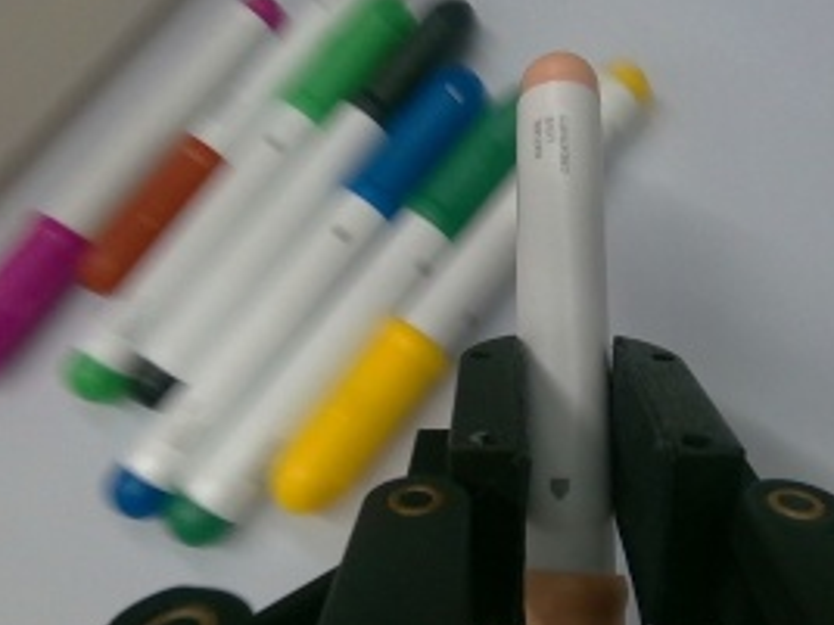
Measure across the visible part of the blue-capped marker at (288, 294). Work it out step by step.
True size: about 13.5 cm
Edges: (119, 504), (469, 71)
Size in pixels = sqrt((469 - 119)^2 + (504 - 71)^2) = 557 px
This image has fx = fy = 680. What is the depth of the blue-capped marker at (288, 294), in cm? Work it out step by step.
Depth = focal length * true size / size in pixels = 680 * 13.5 / 557 = 16.5 cm
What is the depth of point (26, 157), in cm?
20.0
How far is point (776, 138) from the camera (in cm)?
17.5
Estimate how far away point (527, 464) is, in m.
0.07
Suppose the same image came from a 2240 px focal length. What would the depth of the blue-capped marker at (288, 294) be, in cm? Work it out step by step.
Depth = focal length * true size / size in pixels = 2240 * 13.5 / 557 = 54.3 cm
